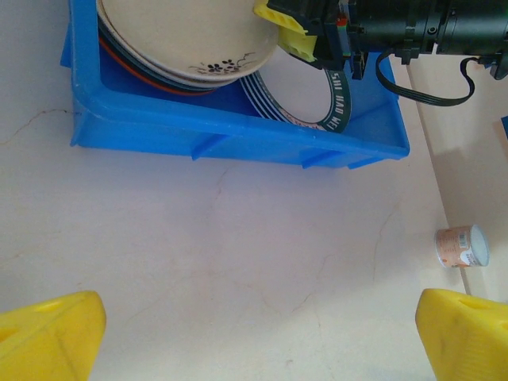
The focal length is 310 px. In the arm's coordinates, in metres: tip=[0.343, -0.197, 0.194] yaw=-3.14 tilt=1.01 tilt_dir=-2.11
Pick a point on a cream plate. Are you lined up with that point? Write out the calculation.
Cream plate: pixel (182, 39)
Where the gripper would land if lowered straight down: (104, 307)
Gap right in the picture ≈ 0.019 m
Gap up in the picture ≈ 0.226 m
Picture right, in the arm's axes = (cos(yaw), sin(yaw)) = (cos(-3.14), sin(-3.14)) = (-1.000, -0.002)
Picture up, in the arm's axes = (-sin(yaw), cos(yaw)) = (0.002, -1.000)
Move = gap right * picture right + gap up * picture up = 0.019 * (-1.000, -0.002) + 0.226 * (0.002, -1.000) = (-0.019, -0.226) m
Target = tip + move = (0.343, -0.197) + (-0.019, -0.226) = (0.324, -0.423) m
Length of the move = sqrt((-0.019)^2 + (-0.226)^2) = 0.227 m
Lined up (within 0.02 m)? 0.227 >= 0.02, so no
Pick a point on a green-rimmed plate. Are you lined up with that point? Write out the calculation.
Green-rimmed plate: pixel (333, 95)
Where the gripper would land if lowered straight down: (104, 307)
Gap right in the picture ≈ 0.238 m
Gap up in the picture ≈ 0.268 m
Picture right, in the arm's axes = (cos(yaw), sin(yaw)) = (cos(-3.14), sin(-3.14)) = (-1.000, -0.002)
Picture up, in the arm's axes = (-sin(yaw), cos(yaw)) = (0.002, -1.000)
Move = gap right * picture right + gap up * picture up = 0.238 * (-1.000, -0.002) + 0.268 * (0.002, -1.000) = (-0.237, -0.268) m
Target = tip + move = (0.343, -0.197) + (-0.237, -0.268) = (0.106, -0.465) m
Length of the move = sqrt((-0.237)^2 + (-0.268)^2) = 0.358 m
Lined up (within 0.02 m)? 0.358 >= 0.02, so no
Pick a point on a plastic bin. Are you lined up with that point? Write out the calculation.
Plastic bin: pixel (237, 135)
Where the gripper would land if lowered straight down: (104, 307)
Gap right in the picture ≈ 0.049 m
Gap up in the picture ≈ 0.115 m
Picture right, in the arm's axes = (cos(yaw), sin(yaw)) = (cos(-3.14), sin(-3.14)) = (-1.000, -0.002)
Picture up, in the arm's axes = (-sin(yaw), cos(yaw)) = (0.002, -1.000)
Move = gap right * picture right + gap up * picture up = 0.049 * (-1.000, -0.002) + 0.115 * (0.002, -1.000) = (-0.049, -0.115) m
Target = tip + move = (0.343, -0.197) + (-0.049, -0.115) = (0.294, -0.312) m
Length of the move = sqrt((-0.049)^2 + (-0.115)^2) = 0.125 m
Lined up (within 0.02 m)? 0.125 >= 0.02, so no
